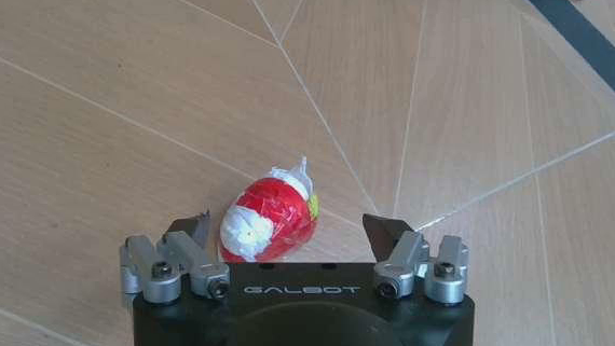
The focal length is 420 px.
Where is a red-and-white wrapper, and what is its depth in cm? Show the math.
Pixel: (269, 217)
Edge pixels: (219, 232), (318, 199)
Apparent size = √((318 − 219)² + (232 − 199)²) = 104 px
Physical size ≈ 6.6 cm
Distance = focal length × physical size ÷ apparent size = 420 × 6.6 ÷ 104 = 26.7 cm
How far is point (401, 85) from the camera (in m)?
0.435
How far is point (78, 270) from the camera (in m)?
0.249
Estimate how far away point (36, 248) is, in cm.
24.8
